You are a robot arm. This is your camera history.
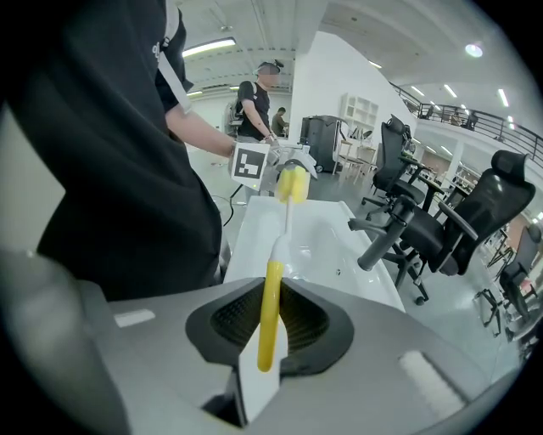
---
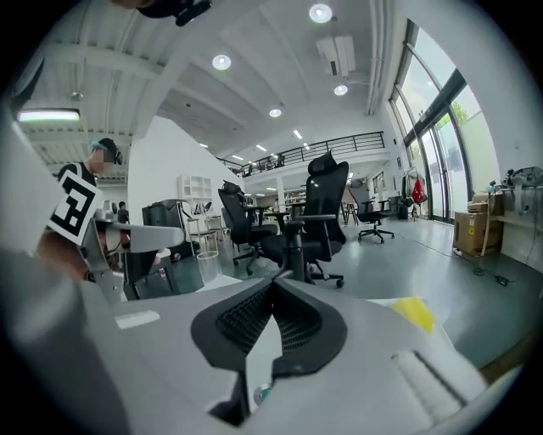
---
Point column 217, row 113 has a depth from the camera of 179.0 inches.
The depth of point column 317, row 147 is 198.6 inches.
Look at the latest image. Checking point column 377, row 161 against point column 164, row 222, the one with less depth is point column 164, row 222.
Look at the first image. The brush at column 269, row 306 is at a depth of 3.6 inches.
